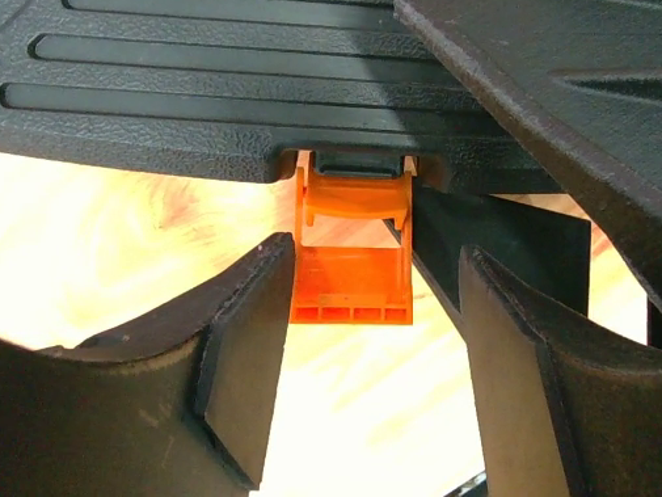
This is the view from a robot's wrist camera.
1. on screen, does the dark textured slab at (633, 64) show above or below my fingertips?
above
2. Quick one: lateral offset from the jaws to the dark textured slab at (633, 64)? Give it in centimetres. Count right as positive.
+4.3
